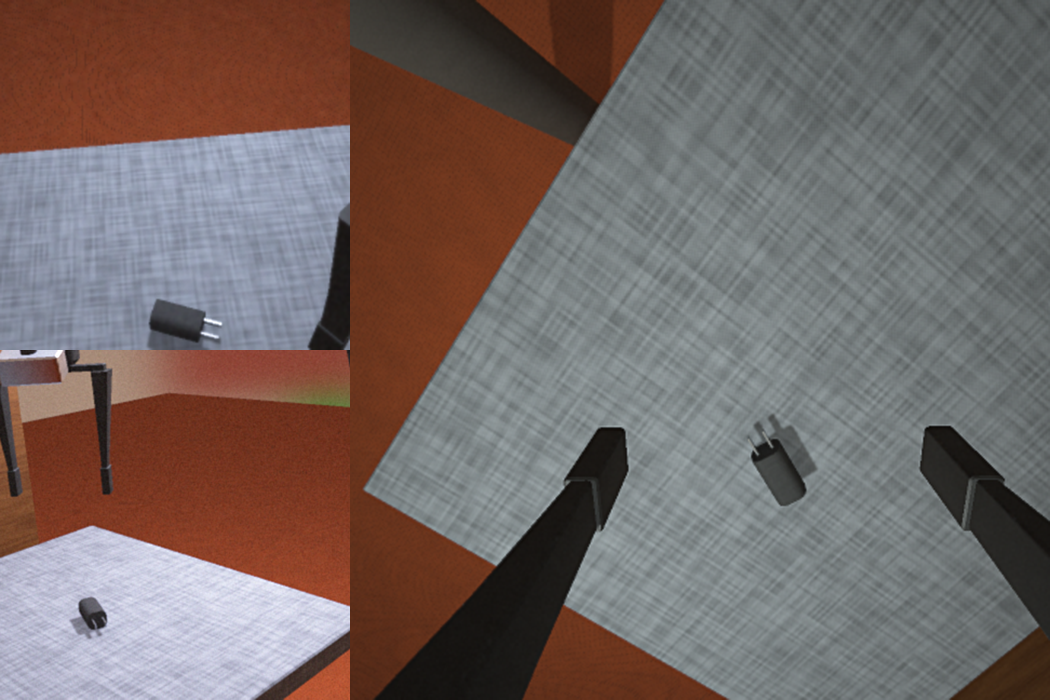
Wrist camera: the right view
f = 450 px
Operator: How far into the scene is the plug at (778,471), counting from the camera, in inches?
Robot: roughly 13.1 in
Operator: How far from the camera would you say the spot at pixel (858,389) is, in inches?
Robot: roughly 13.2 in
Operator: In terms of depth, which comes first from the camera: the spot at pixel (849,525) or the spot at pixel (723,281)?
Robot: the spot at pixel (723,281)
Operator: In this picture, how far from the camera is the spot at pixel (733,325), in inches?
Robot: roughly 13.0 in
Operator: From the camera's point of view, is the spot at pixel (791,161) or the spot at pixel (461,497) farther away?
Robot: the spot at pixel (461,497)
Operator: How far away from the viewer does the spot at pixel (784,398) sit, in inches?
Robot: roughly 13.5 in
